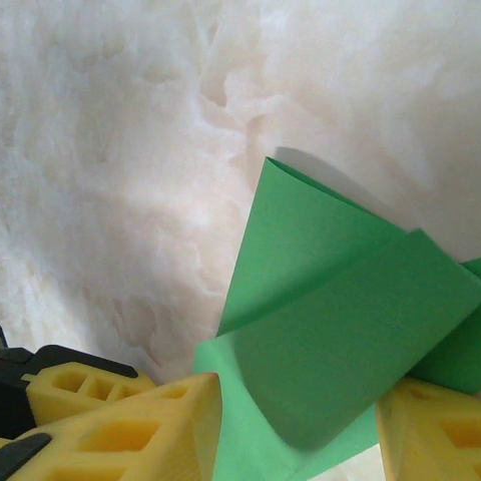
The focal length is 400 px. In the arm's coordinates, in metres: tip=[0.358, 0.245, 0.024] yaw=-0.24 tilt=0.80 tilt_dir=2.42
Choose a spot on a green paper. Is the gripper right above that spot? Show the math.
Green paper: pixel (391, 306)
Going straight down, the gripper lands at: (336, 374)
Offset right in the image ≈ 0.022 m
Offset up in the image ≈ 0.024 m
Image right, in the arm's axes = (cos(yaw), sin(yaw)) = (cos(-0.24), sin(-0.24)) = (0.971, -0.238)
Image up, in the arm's axes = (-sin(yaw), cos(yaw)) = (0.238, 0.971)
Move = offset right × image right + offset up × image up = 0.022 × (0.971, -0.238) + 0.024 × (0.238, 0.971) = (0.027, 0.018) m
Goal = tip + move = (0.358, 0.245) + (0.027, 0.018) = (0.385, 0.263) m
Distance to move = √(0.027² + 0.018²) = 0.032 m
Lined up (within 0.02 m)? 0.032 ≥ 0.02, so no
